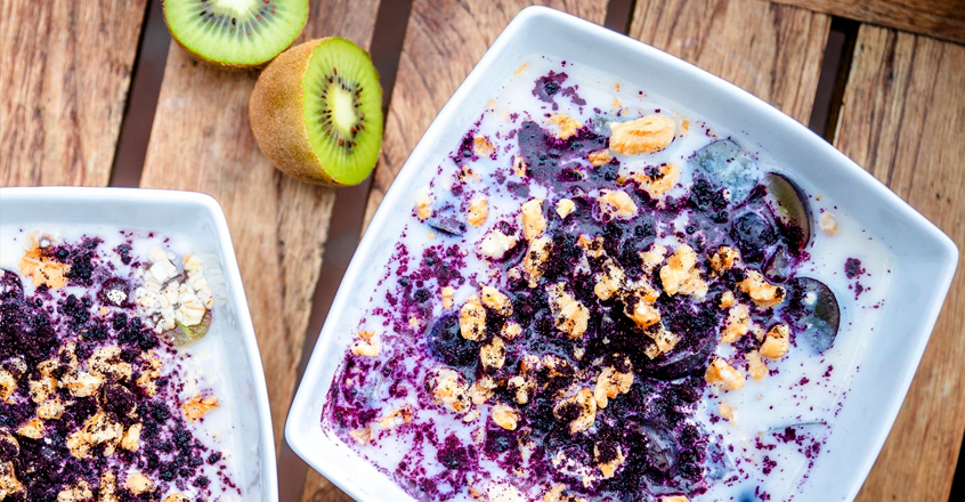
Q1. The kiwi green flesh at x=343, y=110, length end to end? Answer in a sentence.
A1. The longest side of the kiwi green flesh at x=343, y=110 is approximately 50 mm.

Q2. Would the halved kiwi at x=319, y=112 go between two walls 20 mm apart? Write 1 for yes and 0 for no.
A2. 0

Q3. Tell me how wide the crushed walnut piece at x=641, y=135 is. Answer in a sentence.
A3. The real-world width of the crushed walnut piece at x=641, y=135 is close to 11 mm.

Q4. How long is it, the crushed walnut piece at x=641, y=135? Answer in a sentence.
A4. The estimate for the length of the crushed walnut piece at x=641, y=135 is 21 mm.

